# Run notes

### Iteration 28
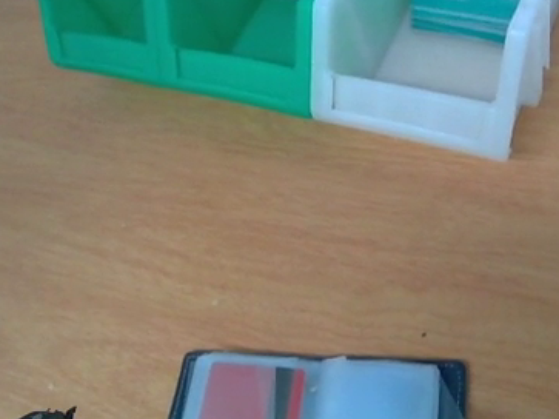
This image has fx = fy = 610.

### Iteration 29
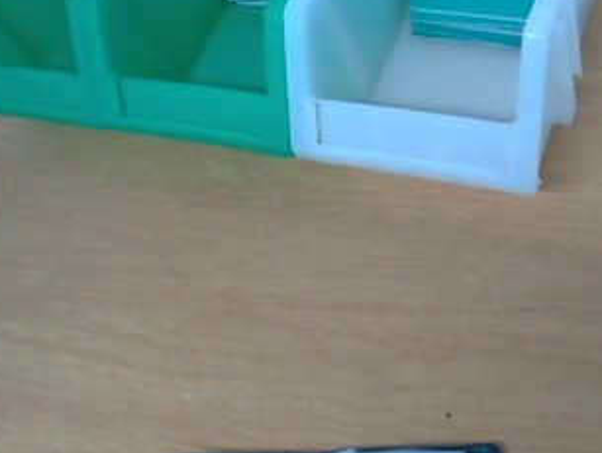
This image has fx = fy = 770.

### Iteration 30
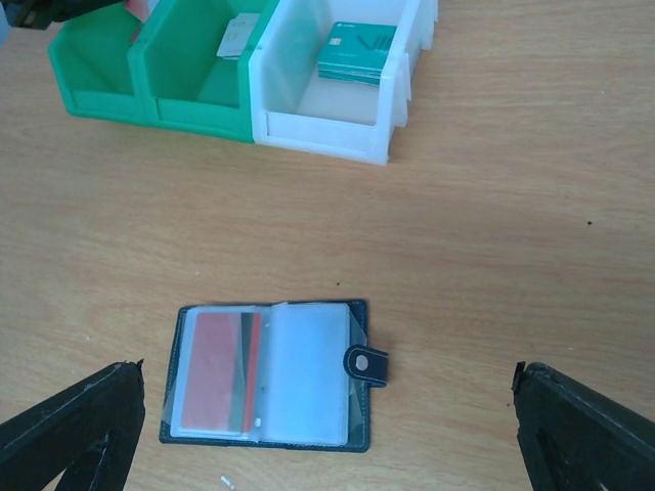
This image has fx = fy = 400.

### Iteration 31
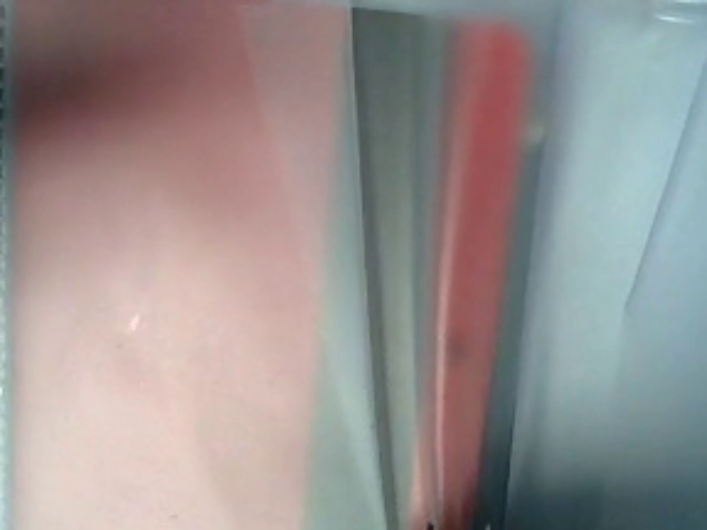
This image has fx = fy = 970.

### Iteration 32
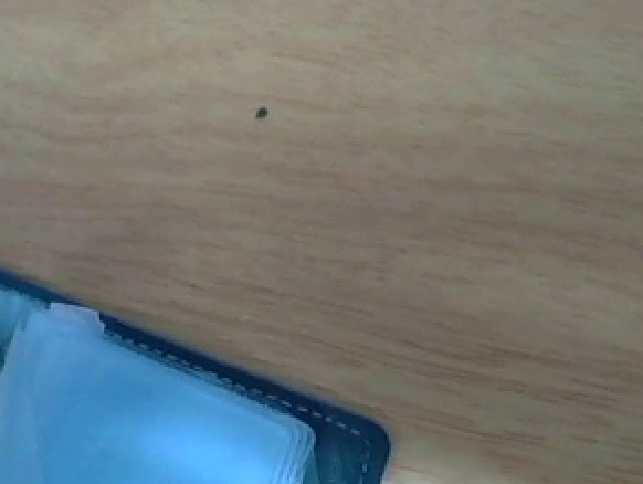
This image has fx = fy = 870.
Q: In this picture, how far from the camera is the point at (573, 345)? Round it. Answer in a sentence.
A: The depth is 15 cm.
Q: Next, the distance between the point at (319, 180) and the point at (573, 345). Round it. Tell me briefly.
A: Best guess: 5 cm.
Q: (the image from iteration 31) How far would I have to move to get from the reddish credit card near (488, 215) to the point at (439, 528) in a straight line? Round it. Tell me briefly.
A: Best guess: 3 cm.
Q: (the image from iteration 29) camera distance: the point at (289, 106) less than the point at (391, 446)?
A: No.
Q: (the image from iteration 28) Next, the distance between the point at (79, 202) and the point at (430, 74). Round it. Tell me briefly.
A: Around 26 cm, point to point.
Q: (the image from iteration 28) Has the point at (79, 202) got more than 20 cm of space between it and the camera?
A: Yes.
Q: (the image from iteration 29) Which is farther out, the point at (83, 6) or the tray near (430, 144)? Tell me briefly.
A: the point at (83, 6)
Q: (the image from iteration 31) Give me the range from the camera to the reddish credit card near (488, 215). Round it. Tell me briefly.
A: Depth: 9 cm.
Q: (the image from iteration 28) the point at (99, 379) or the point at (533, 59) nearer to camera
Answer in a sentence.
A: Pretty sure it's the point at (533, 59).
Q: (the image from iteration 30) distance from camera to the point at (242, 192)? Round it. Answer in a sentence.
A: That's 37 cm.
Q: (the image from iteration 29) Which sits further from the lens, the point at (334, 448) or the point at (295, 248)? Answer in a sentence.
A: The point at (295, 248) is the more distant one.
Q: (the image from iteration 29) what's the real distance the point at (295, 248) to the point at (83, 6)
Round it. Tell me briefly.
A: 16 cm
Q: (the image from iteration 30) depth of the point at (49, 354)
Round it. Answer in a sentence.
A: I'd estimate 36 cm.
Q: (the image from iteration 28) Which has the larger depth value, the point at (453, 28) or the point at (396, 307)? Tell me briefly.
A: Farther: the point at (453, 28)
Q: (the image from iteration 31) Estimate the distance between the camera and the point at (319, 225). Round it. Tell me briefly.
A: Close to 9 cm.
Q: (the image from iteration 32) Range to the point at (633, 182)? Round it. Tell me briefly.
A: 15 cm or so.
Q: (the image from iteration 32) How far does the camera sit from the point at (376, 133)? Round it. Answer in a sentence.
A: Its depth is about 16 cm.
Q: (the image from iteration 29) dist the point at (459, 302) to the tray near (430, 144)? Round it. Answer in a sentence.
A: It comes to 7 cm.
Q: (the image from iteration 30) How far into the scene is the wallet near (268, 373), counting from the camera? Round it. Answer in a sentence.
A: It's about 29 cm away.
